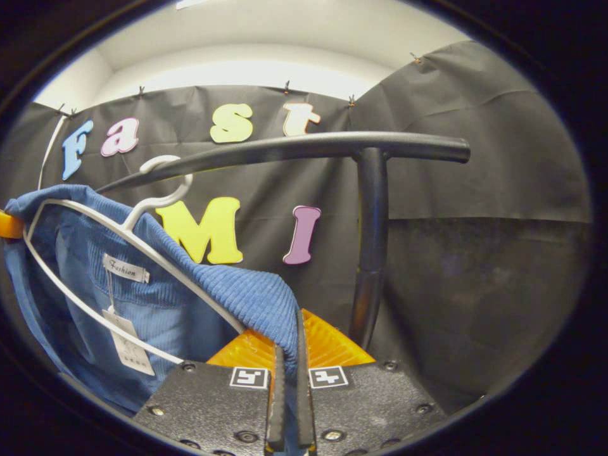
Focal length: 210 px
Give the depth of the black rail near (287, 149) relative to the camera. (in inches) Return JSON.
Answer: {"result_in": 5.6}
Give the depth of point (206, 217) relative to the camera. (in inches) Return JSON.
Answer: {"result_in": 28.2}
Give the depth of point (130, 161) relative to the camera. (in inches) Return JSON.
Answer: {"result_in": 23.3}
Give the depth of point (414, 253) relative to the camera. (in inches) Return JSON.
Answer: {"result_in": 25.5}
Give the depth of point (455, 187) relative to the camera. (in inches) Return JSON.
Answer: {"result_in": 18.6}
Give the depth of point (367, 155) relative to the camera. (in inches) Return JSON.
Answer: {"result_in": 4.9}
